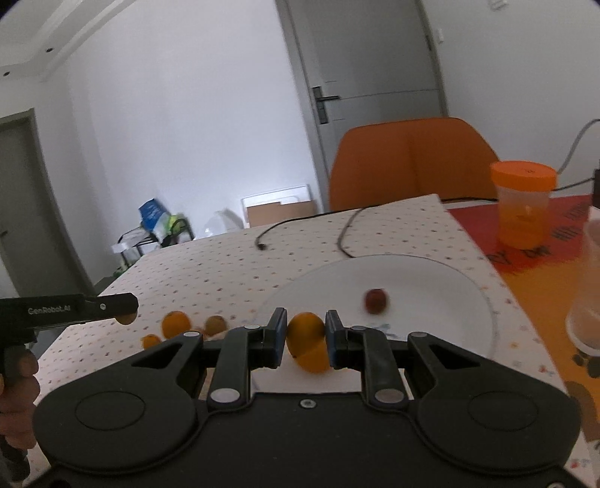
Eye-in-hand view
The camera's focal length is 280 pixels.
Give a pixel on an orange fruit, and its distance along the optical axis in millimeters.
(308, 342), 120 millimetres
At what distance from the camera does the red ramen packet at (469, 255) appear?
Not in the image.
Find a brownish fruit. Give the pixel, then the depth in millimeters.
(216, 324), 291 millimetres
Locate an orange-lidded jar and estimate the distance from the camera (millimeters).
(523, 203), 280 millimetres
